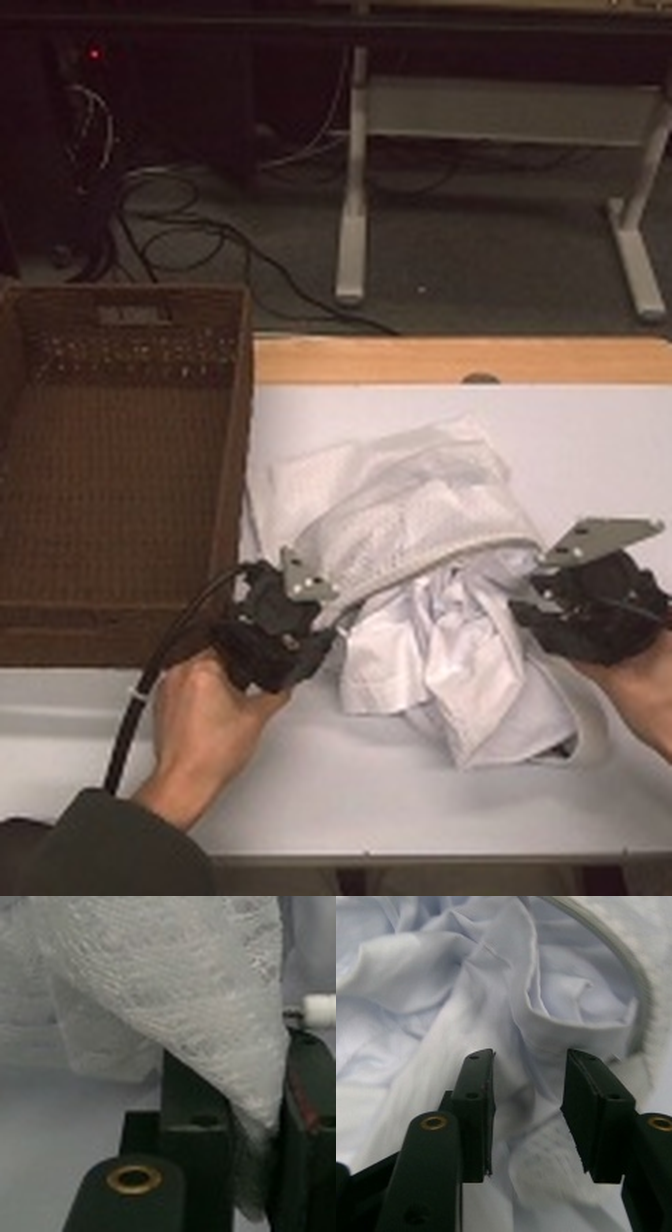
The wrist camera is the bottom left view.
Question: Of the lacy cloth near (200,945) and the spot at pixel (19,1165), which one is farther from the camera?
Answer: Probably the spot at pixel (19,1165).

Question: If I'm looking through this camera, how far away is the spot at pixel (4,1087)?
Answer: The camera is 144 millimeters from the spot at pixel (4,1087).

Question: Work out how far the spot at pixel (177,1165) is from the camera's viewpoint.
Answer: Roughly 77 millimeters.

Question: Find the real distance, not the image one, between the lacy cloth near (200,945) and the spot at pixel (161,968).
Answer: Looks like 5 millimeters.

